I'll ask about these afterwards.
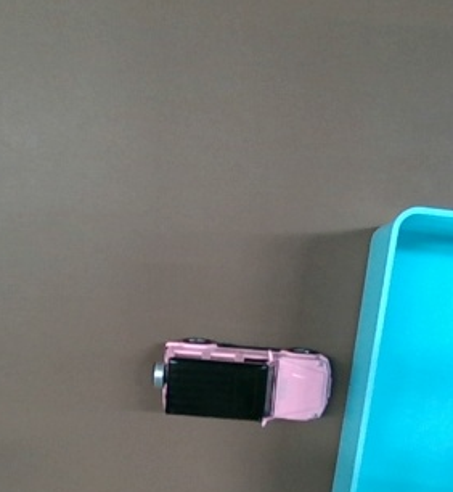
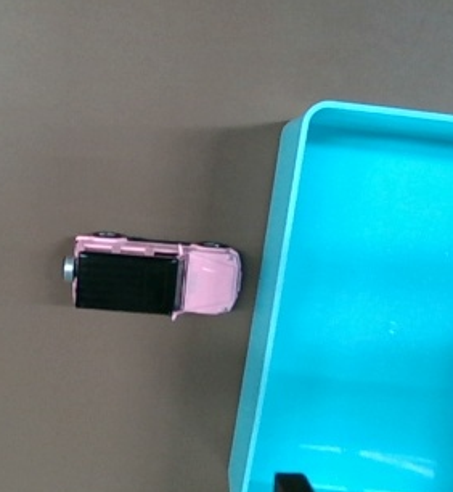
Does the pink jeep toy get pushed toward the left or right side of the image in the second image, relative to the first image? Left
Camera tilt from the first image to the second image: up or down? Down
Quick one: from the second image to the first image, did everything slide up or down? Down
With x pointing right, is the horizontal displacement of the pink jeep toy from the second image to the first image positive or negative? Positive
